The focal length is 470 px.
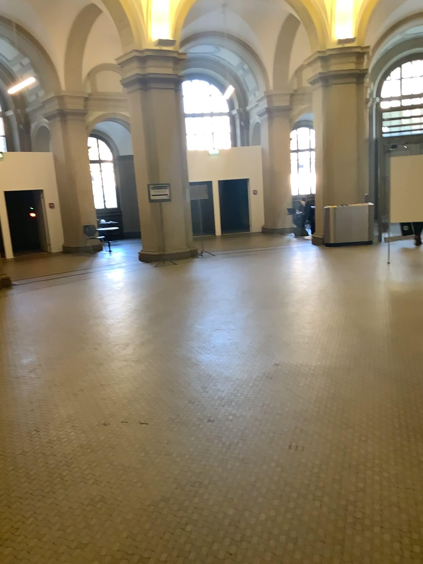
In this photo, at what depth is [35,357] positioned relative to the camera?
4.62 metres

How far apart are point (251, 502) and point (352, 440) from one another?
0.83 metres

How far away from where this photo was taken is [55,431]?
3.13m

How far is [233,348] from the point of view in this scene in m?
4.59

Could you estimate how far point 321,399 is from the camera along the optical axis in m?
3.39

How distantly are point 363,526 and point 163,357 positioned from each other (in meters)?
2.65

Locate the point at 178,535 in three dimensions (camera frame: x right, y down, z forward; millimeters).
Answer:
(-147, 1186, 2137)

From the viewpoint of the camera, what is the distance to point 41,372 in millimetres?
4223

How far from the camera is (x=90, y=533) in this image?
7.13 feet

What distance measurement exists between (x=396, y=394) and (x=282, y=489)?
139 centimetres

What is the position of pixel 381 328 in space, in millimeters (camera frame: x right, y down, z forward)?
(1754, 540, 4809)

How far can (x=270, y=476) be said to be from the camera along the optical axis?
2.52 metres

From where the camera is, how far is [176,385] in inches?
149

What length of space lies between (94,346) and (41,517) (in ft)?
8.69

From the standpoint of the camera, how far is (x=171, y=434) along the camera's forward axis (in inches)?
119

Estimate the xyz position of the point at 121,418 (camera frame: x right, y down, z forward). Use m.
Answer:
(-0.62, 1.00, 3.26)

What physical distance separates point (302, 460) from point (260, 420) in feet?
1.72
